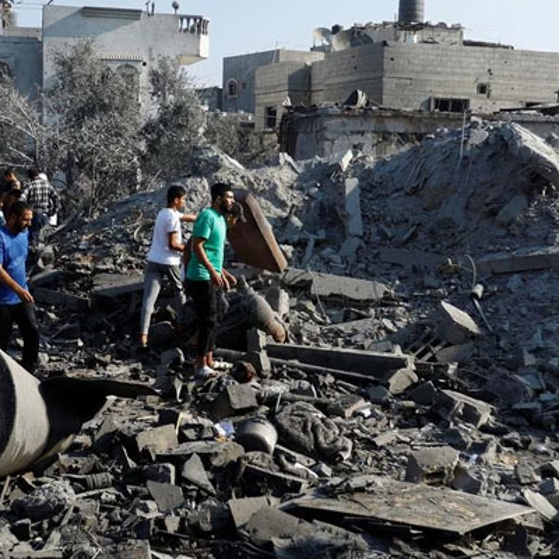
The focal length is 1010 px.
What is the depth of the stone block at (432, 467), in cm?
620.7
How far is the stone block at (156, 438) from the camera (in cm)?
616.4
